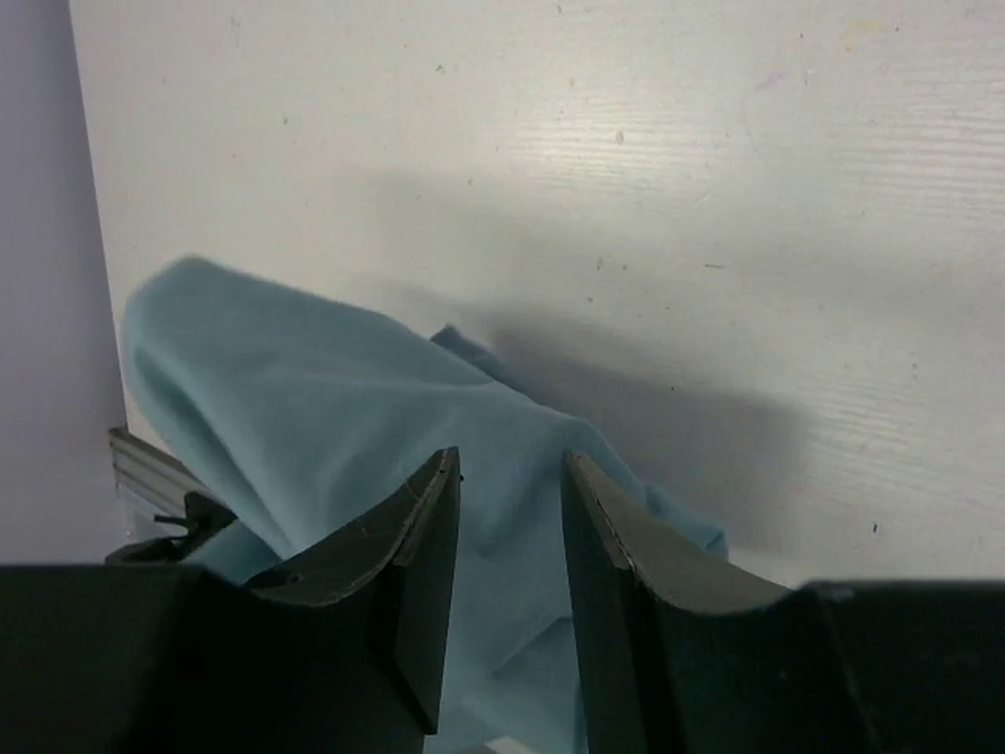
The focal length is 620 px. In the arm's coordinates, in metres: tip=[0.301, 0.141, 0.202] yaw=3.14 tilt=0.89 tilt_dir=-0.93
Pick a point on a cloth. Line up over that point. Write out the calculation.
Cloth: at (302, 401)
Going straight down, the gripper lands at: (746, 359)
Gap right in the image ≈ -0.110 m
Gap up in the image ≈ -0.004 m
Image right, in the arm's axes = (cos(yaw), sin(yaw)) = (cos(3.14), sin(3.14)) = (-1.000, 0.002)
Image up, in the arm's axes = (-sin(yaw), cos(yaw)) = (-0.002, -1.000)
Move = gap right × image right + gap up × image up = -0.110 × (-1.000, 0.002) + (-0.004) × (-0.002, -1.000) = (0.110, 0.004) m
Target = tip + move = (0.301, 0.141) + (0.110, 0.004) = (0.411, 0.145) m
Length of the move = √(0.110² + 0.004²) = 0.110 m
Lined up before the move (within 0.02 m)? 0.110 ≥ 0.02, so no
